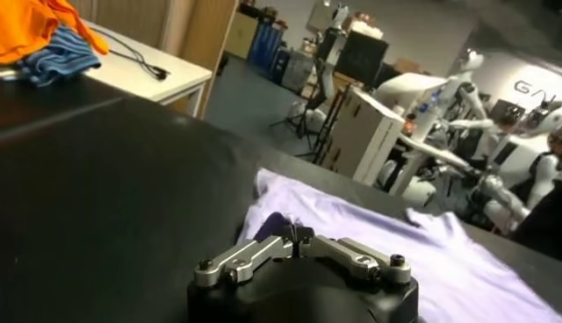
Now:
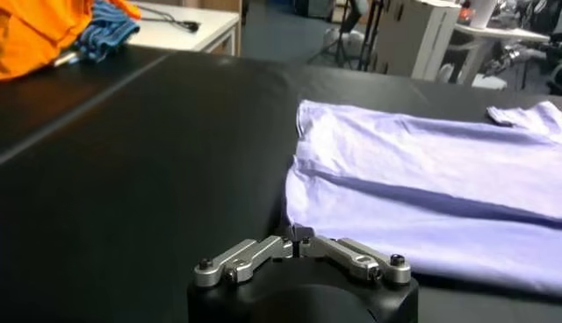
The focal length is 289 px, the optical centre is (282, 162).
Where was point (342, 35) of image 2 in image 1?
[307, 111]
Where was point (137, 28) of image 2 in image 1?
[98, 64]
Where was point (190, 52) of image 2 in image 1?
[147, 100]
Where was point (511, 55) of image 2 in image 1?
[440, 169]
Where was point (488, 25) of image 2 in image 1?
[424, 141]
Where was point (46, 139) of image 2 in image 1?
out of view
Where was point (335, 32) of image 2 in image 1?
[301, 106]
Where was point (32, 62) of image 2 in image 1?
out of view
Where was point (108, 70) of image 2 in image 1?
[50, 99]
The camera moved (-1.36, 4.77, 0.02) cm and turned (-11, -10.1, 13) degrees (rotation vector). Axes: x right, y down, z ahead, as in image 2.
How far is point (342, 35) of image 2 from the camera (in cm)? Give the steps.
Same point in image 1: (307, 111)
Lens distortion: small
Without the rotation = (307, 111) rotated by (11, 10.1, -13) degrees = (342, 38)
Parallax in y = 38 - 35 = 3 px, too small to triangulate
Depth by eye ~ 352.6 cm
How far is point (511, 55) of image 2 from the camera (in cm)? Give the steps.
Same point in image 1: (440, 169)
Lens distortion: small
Without the rotation = (440, 169) rotated by (11, 10.1, -13) degrees = (510, 63)
Parallax in y = 63 - 55 = 8 px, too small to triangulate
Depth by eye ~ 191.1 cm
